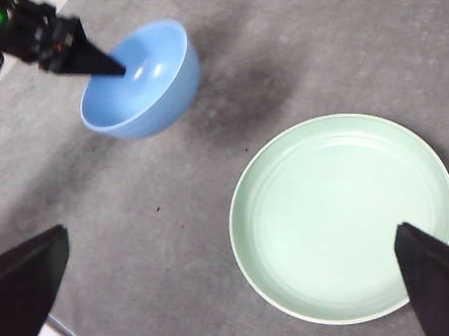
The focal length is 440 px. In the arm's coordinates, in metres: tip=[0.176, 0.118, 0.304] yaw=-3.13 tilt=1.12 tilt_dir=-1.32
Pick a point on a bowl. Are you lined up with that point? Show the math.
Bowl: at (144, 83)
Spot straight below the gripper: below the image
Offset right in the image ≈ -0.196 m
Offset up in the image ≈ 0.312 m
Image right, in the arm's axes = (cos(yaw), sin(yaw)) = (cos(-3.13), sin(-3.13)) = (-1.000, -0.012)
Image up, in the arm's axes = (-sin(yaw), cos(yaw)) = (0.012, -1.000)
Move = offset right · image right + offset up · image up = -0.196 · (-1.000, -0.012) + 0.312 · (0.012, -1.000) = (0.200, -0.310) m
Target = tip + move = (0.176, 0.118) + (0.200, -0.310) = (0.376, -0.192) m
Length of the move = √(0.200² + (-0.310)²) = 0.369 m
Lined up (within 0.02 m)? 0.369 ≥ 0.02, so no
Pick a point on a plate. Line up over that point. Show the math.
Plate: at (343, 216)
Spot straight below the gripper: below the image
Offset right in the image ≈ -0.015 m
Offset up in the image ≈ 0.144 m
Image right, in the arm's axes = (cos(yaw), sin(yaw)) = (cos(-3.13), sin(-3.13)) = (-1.000, -0.012)
Image up, in the arm's axes = (-sin(yaw), cos(yaw)) = (0.012, -1.000)
Move = offset right · image right + offset up · image up = -0.015 · (-1.000, -0.012) + 0.144 · (0.012, -1.000) = (0.017, -0.144) m
Target = tip + move = (0.176, 0.118) + (0.017, -0.144) = (0.193, -0.026) m
Length of the move = √(0.017² + (-0.144)²) = 0.145 m
Already lined up (within 0.02 m)? 0.145 ≥ 0.02, so no
